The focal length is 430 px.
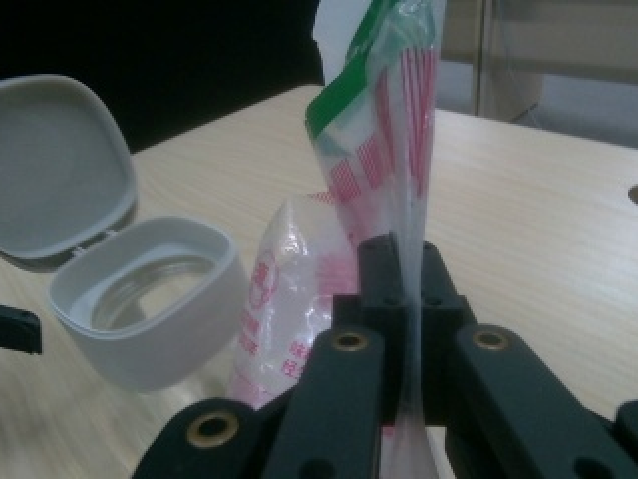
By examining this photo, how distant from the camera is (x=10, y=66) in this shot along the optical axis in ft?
1.940

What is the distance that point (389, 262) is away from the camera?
0.321 ft

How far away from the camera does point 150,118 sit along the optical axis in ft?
2.387

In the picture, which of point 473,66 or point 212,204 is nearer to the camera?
point 212,204

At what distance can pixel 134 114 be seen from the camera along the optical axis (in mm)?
708

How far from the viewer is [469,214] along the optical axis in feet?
1.197

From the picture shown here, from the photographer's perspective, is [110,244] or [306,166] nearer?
[110,244]

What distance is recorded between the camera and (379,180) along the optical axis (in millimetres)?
125

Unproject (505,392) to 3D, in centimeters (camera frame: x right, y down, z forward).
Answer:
(2.5, 2.0, 5.6)

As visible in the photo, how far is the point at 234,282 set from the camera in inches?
7.75

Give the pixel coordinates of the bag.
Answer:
(399, 128)

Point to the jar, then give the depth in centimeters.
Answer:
(144,300), 23.5 centimeters

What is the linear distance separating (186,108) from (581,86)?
2.090 meters

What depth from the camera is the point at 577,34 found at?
1.316m

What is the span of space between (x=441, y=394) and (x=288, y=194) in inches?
14.62

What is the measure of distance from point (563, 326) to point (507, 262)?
0.214ft

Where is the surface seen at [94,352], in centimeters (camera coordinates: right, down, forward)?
(-9.0, 4.5, 18.2)

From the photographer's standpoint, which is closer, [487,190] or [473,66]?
[487,190]

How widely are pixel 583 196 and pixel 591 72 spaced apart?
128.5 cm
